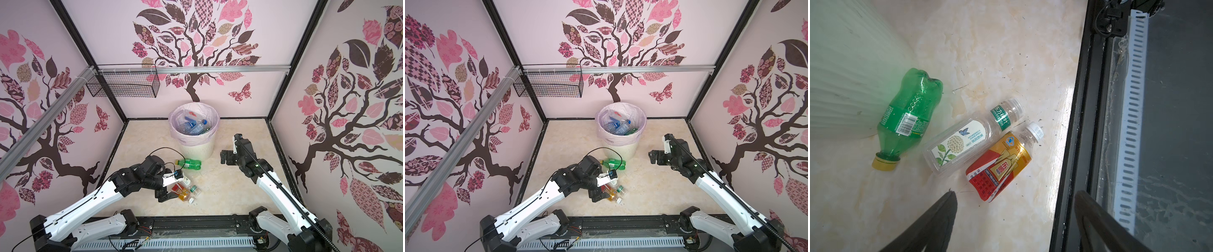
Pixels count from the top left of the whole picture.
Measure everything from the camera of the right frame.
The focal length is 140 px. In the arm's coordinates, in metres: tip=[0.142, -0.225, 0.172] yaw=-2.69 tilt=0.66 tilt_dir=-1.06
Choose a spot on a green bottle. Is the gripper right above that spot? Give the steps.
Green bottle: pixel (908, 117)
Going straight down, the gripper lands at: (1016, 172)
Offset right in the picture ≈ -0.164 m
Offset up in the picture ≈ 0.076 m
Picture right, in the arm's axes = (cos(yaw), sin(yaw)) = (cos(-2.69), sin(-2.69)) = (-0.900, -0.436)
Picture up, in the arm's axes = (-sin(yaw), cos(yaw)) = (0.436, -0.900)
Move = offset right × picture right + offset up × picture up = -0.164 × (-0.900, -0.436) + 0.076 × (0.436, -0.900) = (0.181, 0.003) m
Target = tip + move = (0.142, -0.225) + (0.181, 0.003) = (0.323, -0.222) m
Distance to move = √(0.181² + 0.003²) = 0.181 m
Lined up (within 0.02 m)? 0.181 ≥ 0.02, so no
